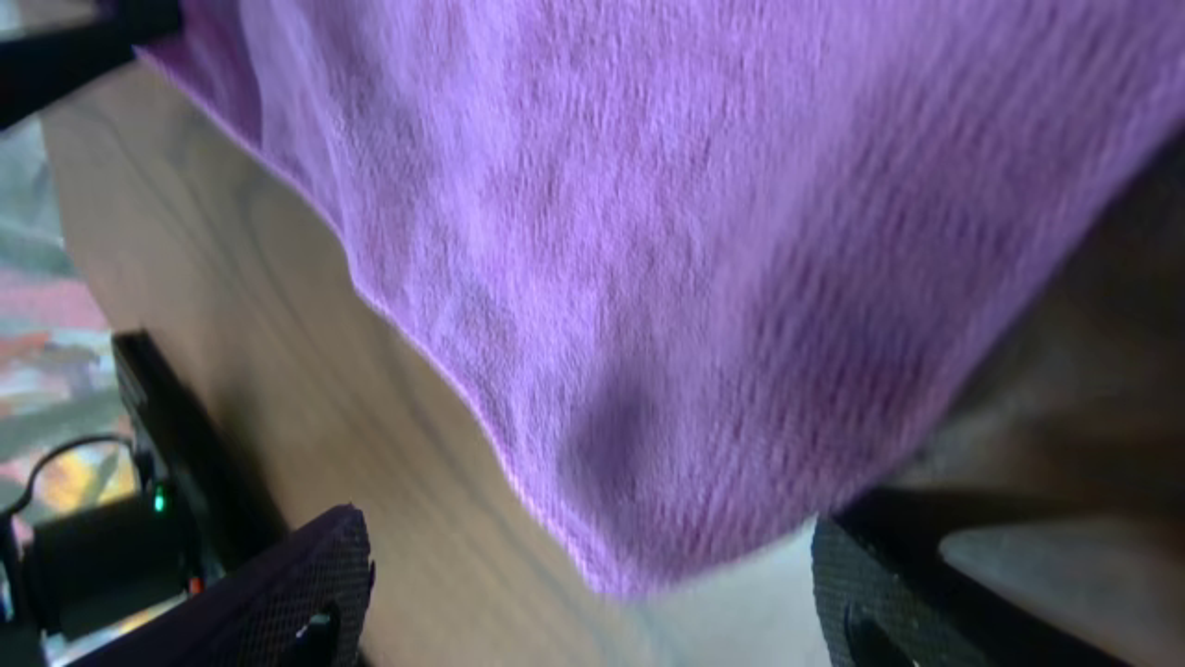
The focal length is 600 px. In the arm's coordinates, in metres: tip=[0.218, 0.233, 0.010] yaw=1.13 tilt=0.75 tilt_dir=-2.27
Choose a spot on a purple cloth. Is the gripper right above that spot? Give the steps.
Purple cloth: at (706, 213)
Going straight down, the gripper lands at: (681, 489)
Error right in the image ~ 0.004 m
Error up in the image ~ 0.052 m
Image right, in the arm's axes = (cos(yaw), sin(yaw)) = (cos(1.13), sin(1.13)) = (0.427, 0.904)
Image up, in the arm's axes = (-sin(yaw), cos(yaw)) = (-0.904, 0.427)
Move = error right * image right + error up * image up = 0.004 * (0.427, 0.904) + 0.052 * (-0.904, 0.427) = (-0.045, 0.026) m
New position = tip + move = (0.218, 0.233) + (-0.045, 0.026) = (0.173, 0.259) m
Length of the move = sqrt((-0.045)**2 + 0.026**2) = 0.052 m
Lined up (within 0.02 m)? 0.052 >= 0.02, so no
